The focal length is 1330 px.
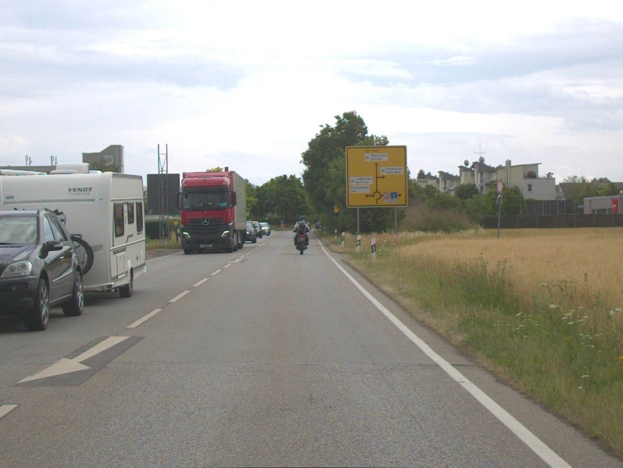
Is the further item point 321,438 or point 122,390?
point 122,390

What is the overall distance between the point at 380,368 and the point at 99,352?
331 cm

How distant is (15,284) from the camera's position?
18.7 metres

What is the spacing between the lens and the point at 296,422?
990 centimetres

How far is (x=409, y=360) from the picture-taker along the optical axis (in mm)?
14489

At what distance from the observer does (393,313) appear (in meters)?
21.6

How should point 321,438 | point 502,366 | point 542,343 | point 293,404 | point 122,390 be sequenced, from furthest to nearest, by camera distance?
point 542,343
point 502,366
point 122,390
point 293,404
point 321,438

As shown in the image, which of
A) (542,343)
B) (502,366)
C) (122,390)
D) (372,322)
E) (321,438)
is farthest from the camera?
(372,322)

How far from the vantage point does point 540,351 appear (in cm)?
1431

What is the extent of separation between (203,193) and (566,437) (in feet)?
189

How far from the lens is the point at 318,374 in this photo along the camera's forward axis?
12969 mm

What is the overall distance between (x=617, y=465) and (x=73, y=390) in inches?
201

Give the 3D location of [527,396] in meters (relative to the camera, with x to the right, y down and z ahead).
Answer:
(1.89, 1.40, 11.67)

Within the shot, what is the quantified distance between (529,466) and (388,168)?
68934 millimetres

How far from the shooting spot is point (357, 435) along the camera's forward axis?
368 inches

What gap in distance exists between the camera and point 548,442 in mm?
9144

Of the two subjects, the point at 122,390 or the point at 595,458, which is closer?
the point at 595,458

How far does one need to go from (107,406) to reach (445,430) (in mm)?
2804

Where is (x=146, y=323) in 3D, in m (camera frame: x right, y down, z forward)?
(-2.36, 1.27, 19.03)

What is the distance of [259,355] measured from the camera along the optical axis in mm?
14764

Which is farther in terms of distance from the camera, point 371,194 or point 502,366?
point 371,194

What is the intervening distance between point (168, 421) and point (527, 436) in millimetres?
2614

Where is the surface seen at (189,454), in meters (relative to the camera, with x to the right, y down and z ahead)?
(-0.78, 1.39, 8.51)
